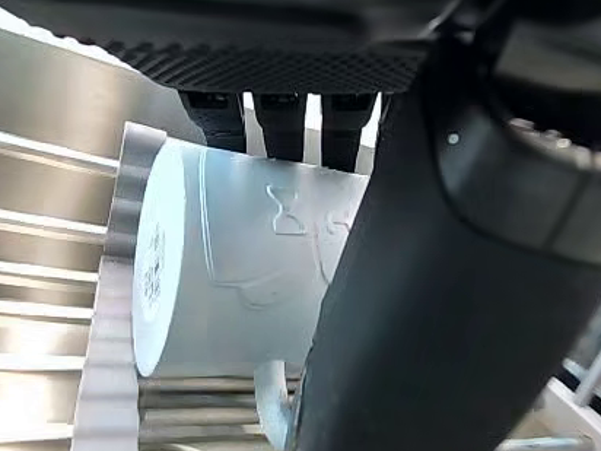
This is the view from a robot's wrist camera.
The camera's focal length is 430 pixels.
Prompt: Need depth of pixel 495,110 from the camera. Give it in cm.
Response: 4.3

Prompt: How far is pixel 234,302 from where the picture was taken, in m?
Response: 0.097

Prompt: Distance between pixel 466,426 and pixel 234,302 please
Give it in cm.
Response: 5.5

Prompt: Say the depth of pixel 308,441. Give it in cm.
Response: 7.4

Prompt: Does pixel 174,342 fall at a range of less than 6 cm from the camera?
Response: no

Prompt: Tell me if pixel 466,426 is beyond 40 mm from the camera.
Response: yes

